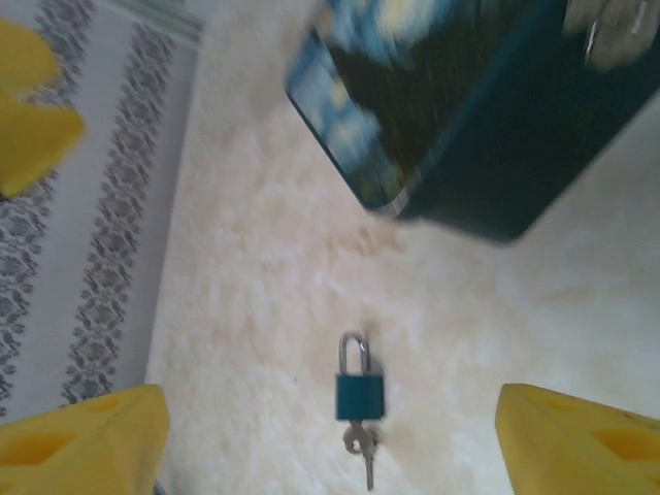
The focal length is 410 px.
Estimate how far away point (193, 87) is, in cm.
70.7
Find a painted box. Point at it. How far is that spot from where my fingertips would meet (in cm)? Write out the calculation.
Where the fingertips would meet: pixel (332, 405), depth ≈ 9.3 cm
Painted box: pixel (443, 114), depth ≈ 11.9 cm
Ahead = object depth - fingertip depth = 11.9 - 9.3 = 2.6 cm
Right of the fingertips ≈ 3.3 cm
Down from the fingertips ≈ -7.6 cm
Distance = √(ahead² + right² + down²) = √(2.6² + 3.3² + (-7.6)²) = 8.7 cm
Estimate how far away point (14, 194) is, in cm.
23.7
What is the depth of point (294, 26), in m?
0.40
